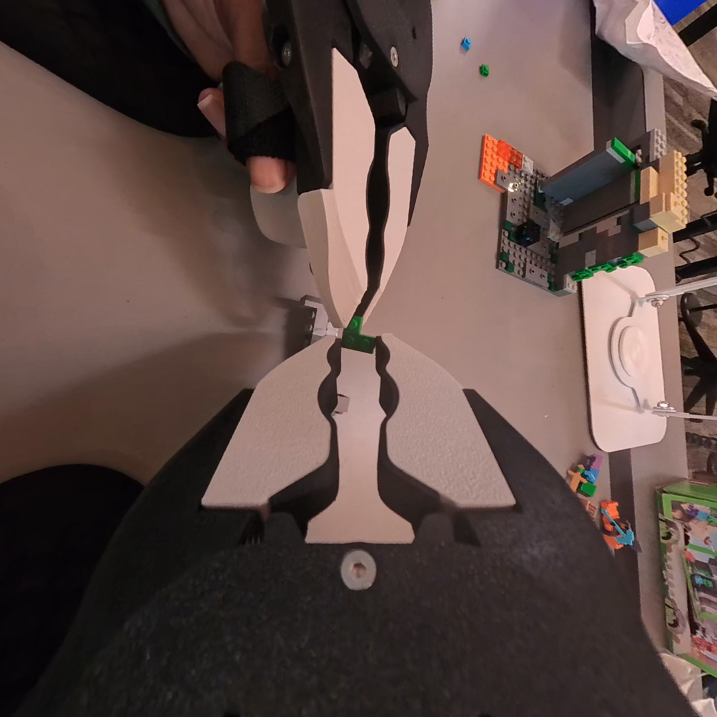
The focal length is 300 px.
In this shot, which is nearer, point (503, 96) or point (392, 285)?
point (392, 285)

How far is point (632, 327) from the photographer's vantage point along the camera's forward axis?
0.36m

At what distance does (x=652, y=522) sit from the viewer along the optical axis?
14.57 inches

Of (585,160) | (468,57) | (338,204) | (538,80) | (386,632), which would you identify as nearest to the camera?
(386,632)

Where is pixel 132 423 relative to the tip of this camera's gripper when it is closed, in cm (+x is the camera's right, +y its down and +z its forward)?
(-12.1, 4.3, 1.6)

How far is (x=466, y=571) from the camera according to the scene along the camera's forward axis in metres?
0.05

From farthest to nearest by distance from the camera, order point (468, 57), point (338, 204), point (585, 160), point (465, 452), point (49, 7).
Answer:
point (468, 57) > point (585, 160) > point (49, 7) > point (338, 204) > point (465, 452)

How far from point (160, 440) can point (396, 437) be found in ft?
0.49

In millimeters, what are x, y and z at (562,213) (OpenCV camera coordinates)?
(219, -156, 323)

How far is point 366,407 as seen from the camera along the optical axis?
0.22 meters

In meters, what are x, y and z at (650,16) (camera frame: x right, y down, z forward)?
(0.310, -0.363, 0.319)

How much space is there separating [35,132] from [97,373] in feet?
0.41

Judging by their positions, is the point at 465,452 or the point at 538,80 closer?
the point at 465,452

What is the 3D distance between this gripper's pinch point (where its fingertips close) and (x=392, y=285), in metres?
0.11

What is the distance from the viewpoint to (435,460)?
7.2 cm

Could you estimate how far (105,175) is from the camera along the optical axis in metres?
0.16

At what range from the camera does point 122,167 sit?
167mm

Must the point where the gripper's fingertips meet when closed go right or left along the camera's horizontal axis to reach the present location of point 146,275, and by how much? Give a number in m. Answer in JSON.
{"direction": "left", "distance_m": 0.119}

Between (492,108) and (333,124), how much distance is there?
30.4 centimetres

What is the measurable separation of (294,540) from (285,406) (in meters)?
0.04

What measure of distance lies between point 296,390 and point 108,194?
6.61 inches

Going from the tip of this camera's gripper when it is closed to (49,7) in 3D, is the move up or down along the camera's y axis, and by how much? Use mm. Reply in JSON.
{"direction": "up", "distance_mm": 159}

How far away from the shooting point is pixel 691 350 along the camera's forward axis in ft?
6.51

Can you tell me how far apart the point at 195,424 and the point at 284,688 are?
0.16 metres

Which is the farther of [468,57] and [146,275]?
[468,57]

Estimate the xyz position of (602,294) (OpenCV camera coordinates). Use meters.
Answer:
(0.287, -0.076, 0.354)

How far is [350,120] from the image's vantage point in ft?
0.35
